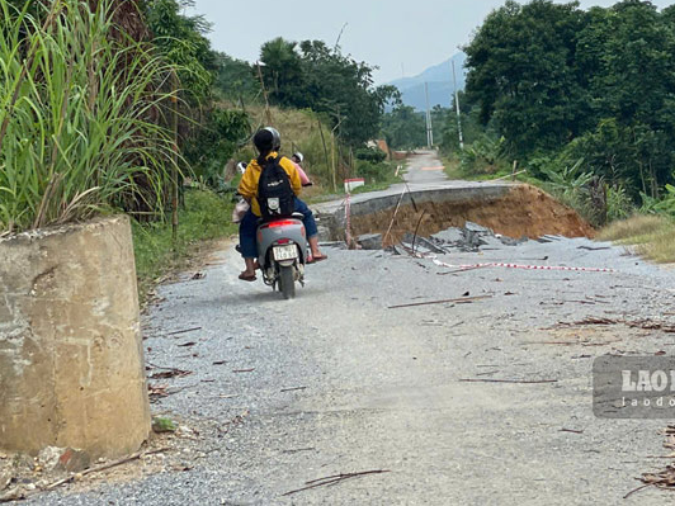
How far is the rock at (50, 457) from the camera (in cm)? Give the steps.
Endpoints: (35, 457), (61, 457)
Actual span ≈ 11.6 cm
Span in the image = 61 − 35 = 26 px
Focal length ≈ 950 px
Distance = focal length × actual span ÷ span in the image = 950 × 11.6 ÷ 26 = 423.8 cm
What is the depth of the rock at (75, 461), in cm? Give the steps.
Endpoints: (59, 460), (91, 460)
Actual span ≈ 14.3 cm
Span in the image = 91 − 59 = 32 px
Distance = focal length × actual span ÷ span in the image = 950 × 14.3 ÷ 32 = 424.5 cm
